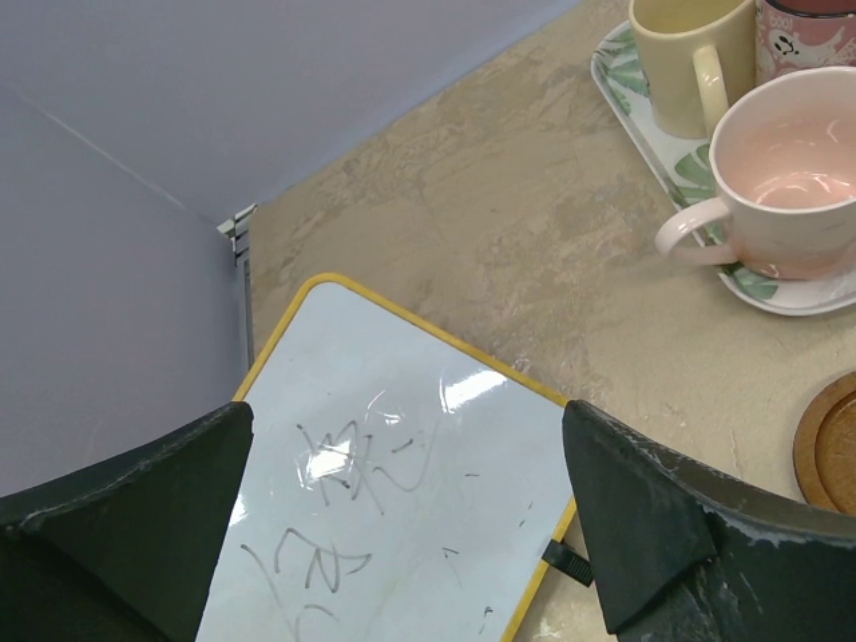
Q1. In the direction the gripper is pointing, how far off is the dark brown coaster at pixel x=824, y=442?
A) 3 cm
B) 2 cm
C) 6 cm
A1. C

Q2. quick check: the dark brown coaster left or right of the tool tip
A) right
B) left
A2. A

Q3. Horizontally speaking, is the yellow cup right of the tool tip?
A) No
B) Yes
A3. B

Q4. Along the gripper's pointing direction, would the yellow cup lie beyond a 47 cm advance?
A) No
B) Yes
A4. A

